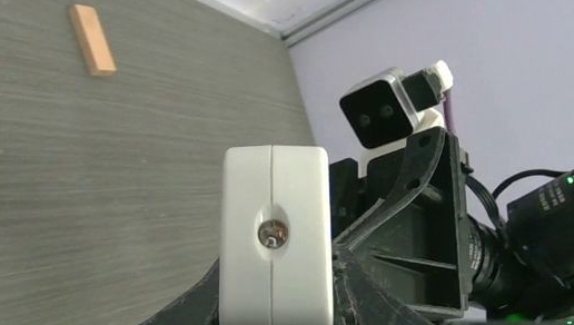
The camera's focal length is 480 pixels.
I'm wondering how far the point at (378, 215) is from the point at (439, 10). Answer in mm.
about 720 millimeters
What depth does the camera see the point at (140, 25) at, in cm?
about 62.1 centimeters
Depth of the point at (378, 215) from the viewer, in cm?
about 22.6 centimeters
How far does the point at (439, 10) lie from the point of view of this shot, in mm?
about 846 millimeters
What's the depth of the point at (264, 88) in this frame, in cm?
about 82.6 centimeters
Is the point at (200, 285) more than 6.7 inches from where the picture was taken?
nope
